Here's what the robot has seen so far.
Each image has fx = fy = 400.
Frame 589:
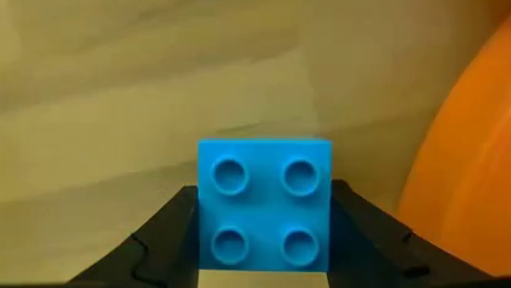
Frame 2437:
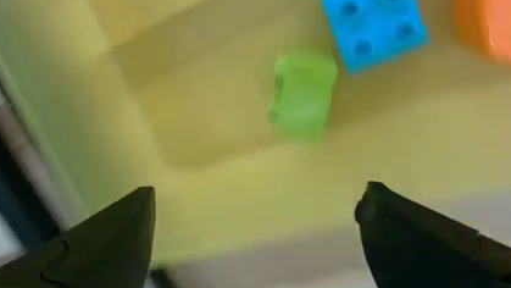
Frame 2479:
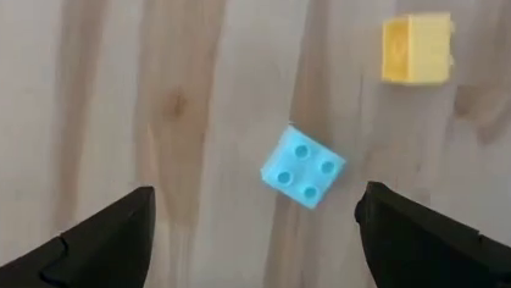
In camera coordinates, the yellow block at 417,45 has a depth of 185 mm.
